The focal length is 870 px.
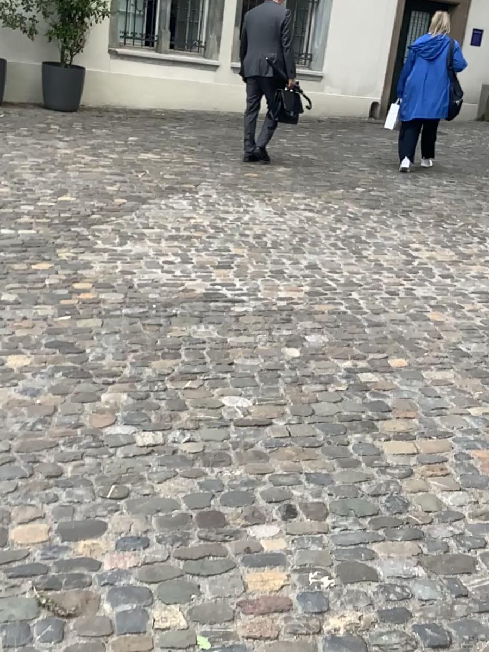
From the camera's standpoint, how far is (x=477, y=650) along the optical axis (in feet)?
6.49

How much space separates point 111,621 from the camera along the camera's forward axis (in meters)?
1.99

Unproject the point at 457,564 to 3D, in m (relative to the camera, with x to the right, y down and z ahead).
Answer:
(0.56, 0.63, 2.29)

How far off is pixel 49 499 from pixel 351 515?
86cm

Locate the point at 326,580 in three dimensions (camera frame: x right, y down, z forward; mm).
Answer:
(207, 639, 2187)

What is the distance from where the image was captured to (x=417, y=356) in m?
3.75

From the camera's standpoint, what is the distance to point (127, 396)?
315cm

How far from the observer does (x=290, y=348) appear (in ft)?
12.2

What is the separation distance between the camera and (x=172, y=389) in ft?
10.6

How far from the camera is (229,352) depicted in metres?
3.63

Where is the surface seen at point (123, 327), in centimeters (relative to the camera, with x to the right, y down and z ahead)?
(-53, 1, 382)

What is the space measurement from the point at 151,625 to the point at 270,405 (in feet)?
4.20

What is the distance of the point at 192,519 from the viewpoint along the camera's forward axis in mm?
2413

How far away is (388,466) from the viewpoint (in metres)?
2.79
